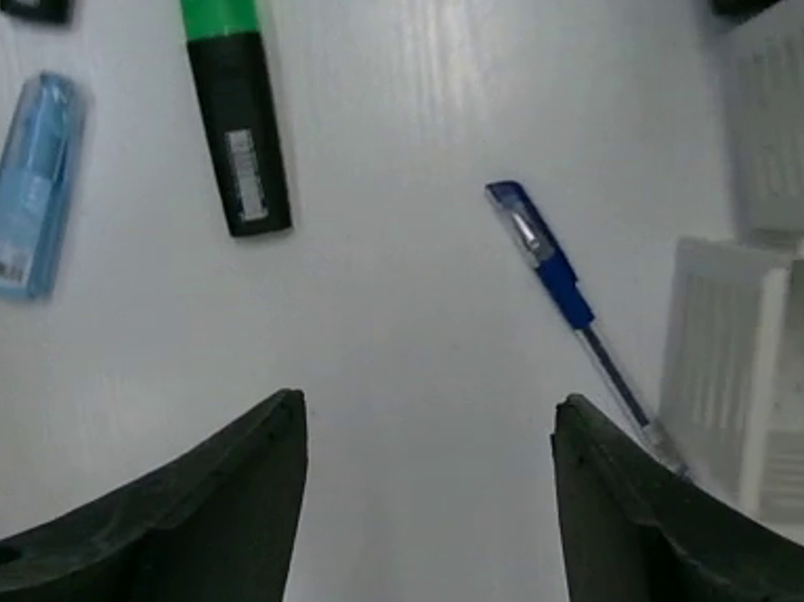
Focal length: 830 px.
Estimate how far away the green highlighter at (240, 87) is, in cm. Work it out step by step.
Actual size ~ 2.6 cm
Edges: (197, 95), (270, 82)
Size in pixels = sqrt((270 - 197)**2 + (95 - 82)**2) = 74 px
Distance = focal length * actual size / size in pixels = 830 * 2.6 / 74 = 29.2 cm
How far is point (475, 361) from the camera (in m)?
0.326
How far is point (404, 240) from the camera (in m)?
0.319
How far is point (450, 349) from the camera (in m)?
0.325
